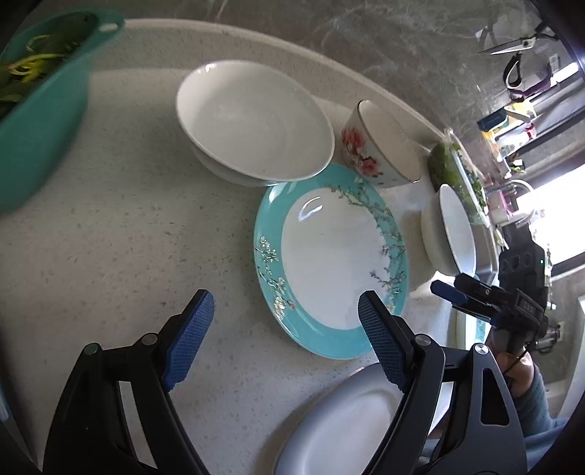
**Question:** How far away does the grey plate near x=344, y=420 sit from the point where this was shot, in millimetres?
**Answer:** 169

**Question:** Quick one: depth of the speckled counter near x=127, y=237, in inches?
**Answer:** 5.1

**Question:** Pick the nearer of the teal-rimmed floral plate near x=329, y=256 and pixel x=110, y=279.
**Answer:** pixel x=110, y=279

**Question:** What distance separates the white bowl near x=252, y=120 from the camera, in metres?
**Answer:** 0.185

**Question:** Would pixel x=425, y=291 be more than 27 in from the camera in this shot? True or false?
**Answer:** False

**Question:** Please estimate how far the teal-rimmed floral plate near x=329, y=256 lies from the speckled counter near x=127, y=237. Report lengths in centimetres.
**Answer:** 16.8

